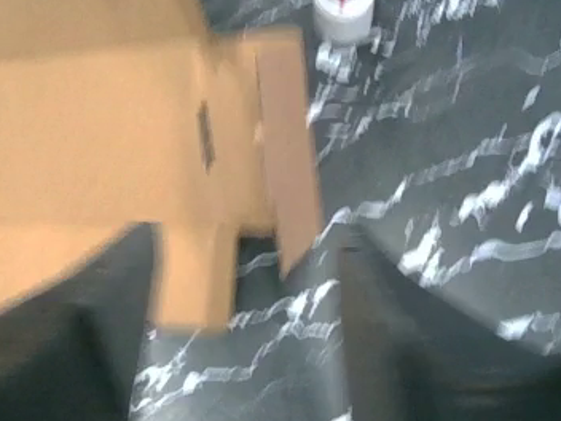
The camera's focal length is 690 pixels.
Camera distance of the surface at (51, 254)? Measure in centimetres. 34.5 cm.
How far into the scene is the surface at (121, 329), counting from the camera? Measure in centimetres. 10.7 cm.
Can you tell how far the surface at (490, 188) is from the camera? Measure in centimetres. 38.5 cm.
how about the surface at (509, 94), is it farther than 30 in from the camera No.
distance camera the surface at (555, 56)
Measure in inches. 15.7 in.
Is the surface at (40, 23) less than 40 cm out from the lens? Yes.
